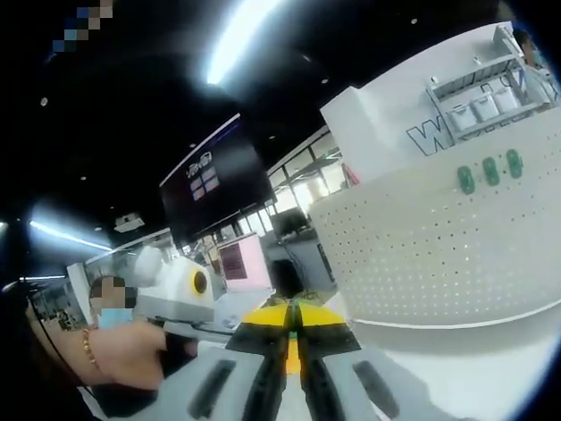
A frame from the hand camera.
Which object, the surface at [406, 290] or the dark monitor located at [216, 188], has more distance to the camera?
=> The dark monitor located at [216, 188].
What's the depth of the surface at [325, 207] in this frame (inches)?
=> 17.1 in.
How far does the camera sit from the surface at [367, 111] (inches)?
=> 89.1 in.
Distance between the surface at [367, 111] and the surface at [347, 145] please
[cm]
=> 64.0 cm.
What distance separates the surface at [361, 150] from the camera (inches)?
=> 98.8 in.
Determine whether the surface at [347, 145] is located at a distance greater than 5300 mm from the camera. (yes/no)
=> No.
